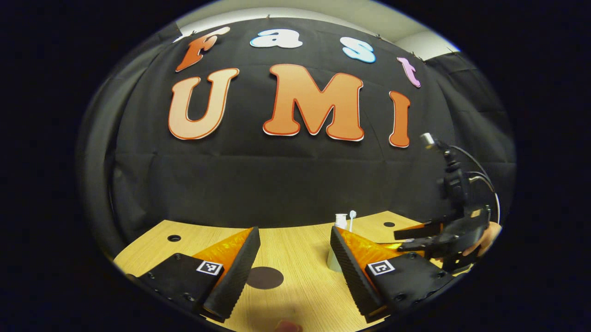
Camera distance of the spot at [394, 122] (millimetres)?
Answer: 579 millimetres.
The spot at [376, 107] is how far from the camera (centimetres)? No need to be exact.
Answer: 54 centimetres.
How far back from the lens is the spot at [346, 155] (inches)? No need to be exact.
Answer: 22 inches.
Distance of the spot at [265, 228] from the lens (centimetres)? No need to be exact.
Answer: 53 centimetres.
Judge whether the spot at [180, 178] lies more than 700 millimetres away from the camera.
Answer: Nope.
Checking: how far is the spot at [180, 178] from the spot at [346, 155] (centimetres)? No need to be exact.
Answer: 67 centimetres.
